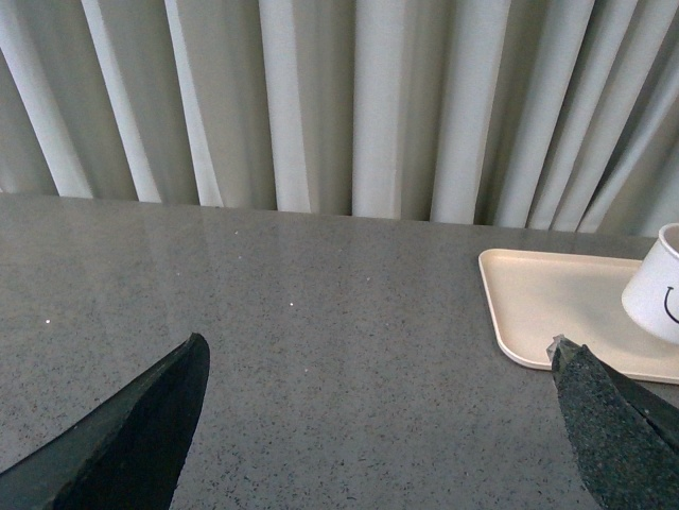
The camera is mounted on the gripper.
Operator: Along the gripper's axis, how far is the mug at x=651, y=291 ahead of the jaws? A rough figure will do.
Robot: Around 9 in
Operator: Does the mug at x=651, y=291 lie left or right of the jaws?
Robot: Right
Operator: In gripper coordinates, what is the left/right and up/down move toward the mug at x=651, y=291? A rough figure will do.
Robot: 11 in to the right, 6 in down
